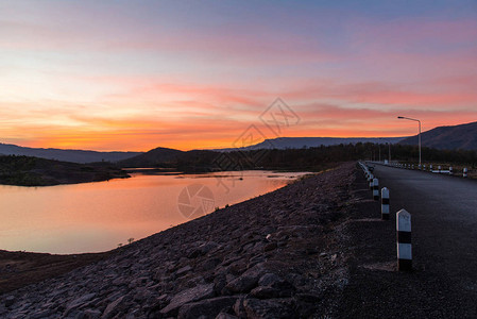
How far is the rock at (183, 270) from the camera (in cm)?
719.9
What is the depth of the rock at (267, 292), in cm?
412.1
